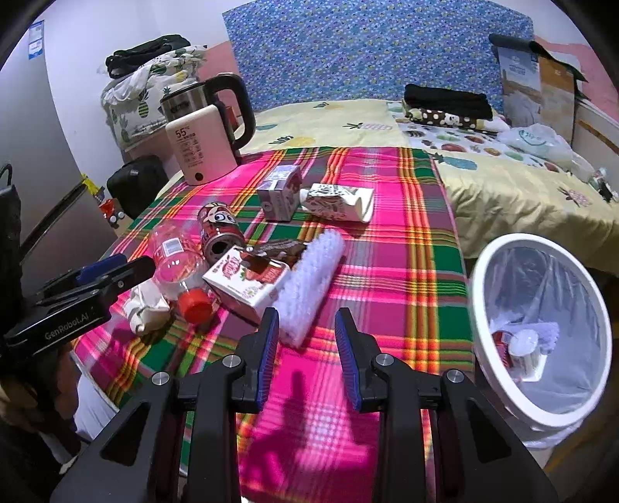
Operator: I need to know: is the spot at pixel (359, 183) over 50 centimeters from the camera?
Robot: No.
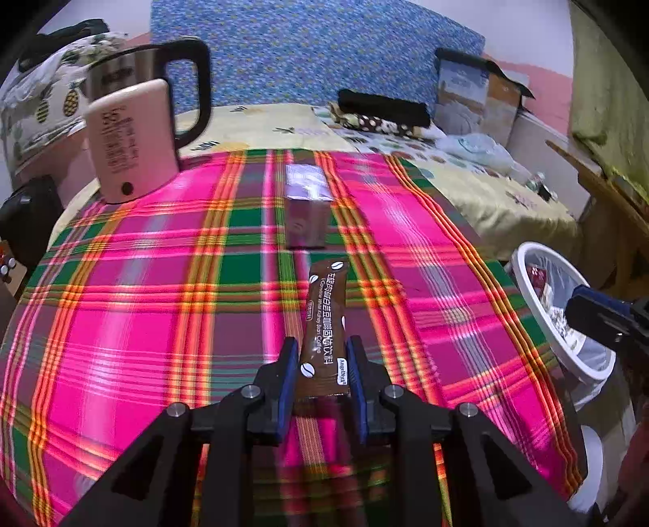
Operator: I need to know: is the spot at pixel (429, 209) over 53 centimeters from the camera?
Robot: No.
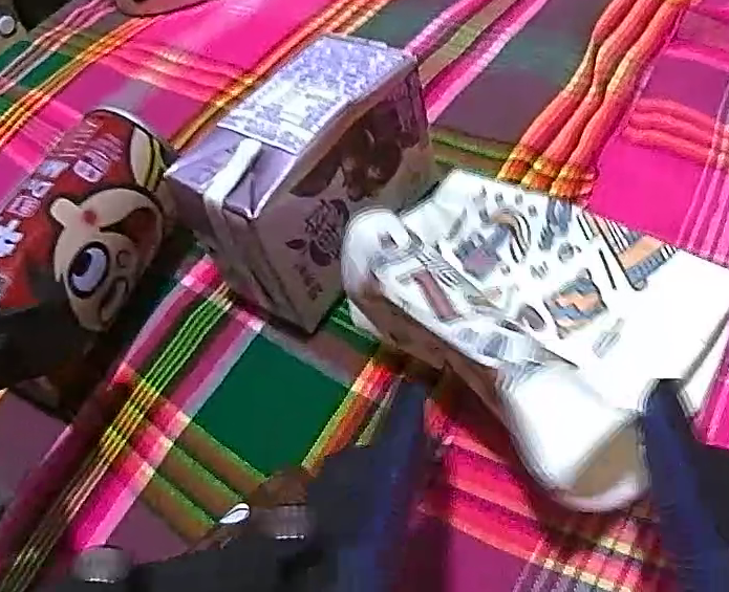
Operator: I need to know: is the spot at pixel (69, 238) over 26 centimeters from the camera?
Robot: No.
